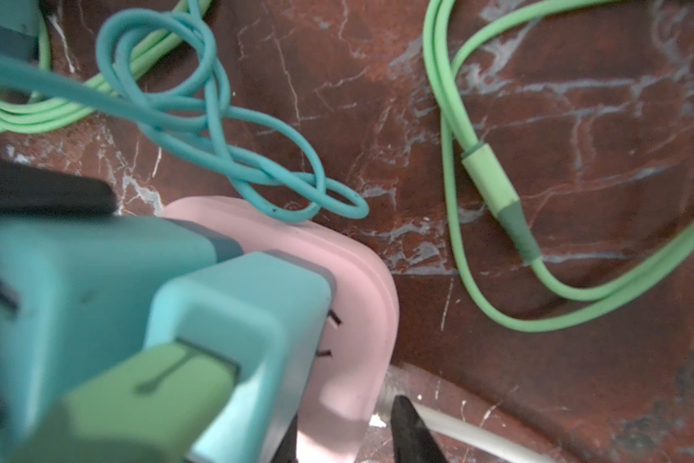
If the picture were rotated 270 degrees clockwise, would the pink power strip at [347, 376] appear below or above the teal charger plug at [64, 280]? above
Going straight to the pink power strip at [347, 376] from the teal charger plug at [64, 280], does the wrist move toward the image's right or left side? right
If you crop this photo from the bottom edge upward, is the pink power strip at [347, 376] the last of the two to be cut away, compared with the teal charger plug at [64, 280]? no
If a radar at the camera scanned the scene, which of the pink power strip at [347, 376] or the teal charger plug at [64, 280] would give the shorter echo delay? the teal charger plug
